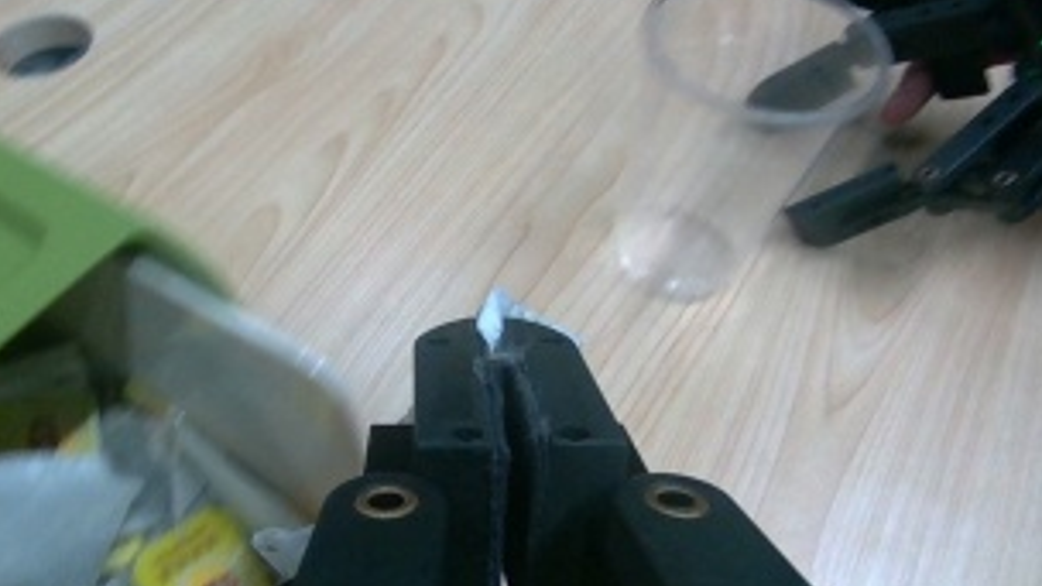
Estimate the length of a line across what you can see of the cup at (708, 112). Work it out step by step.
Physical size ≈ 6.0 cm
Edges: (641, 57), (794, 184)
Size in pixels = sqrt((794 - 641)^2 + (184 - 57)^2) = 199 px
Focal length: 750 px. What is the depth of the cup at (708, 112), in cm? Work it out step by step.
Distance from the camera = focal length * physical size / size in pixels = 750 * 6.0 / 199 = 22.6 cm
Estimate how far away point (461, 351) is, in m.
0.107
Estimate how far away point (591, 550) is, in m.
0.081
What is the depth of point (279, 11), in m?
0.380
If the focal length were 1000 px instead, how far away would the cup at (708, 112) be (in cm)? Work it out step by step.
Distance from the camera = focal length * physical size / size in pixels = 1000 * 6.0 / 199 = 30.2 cm
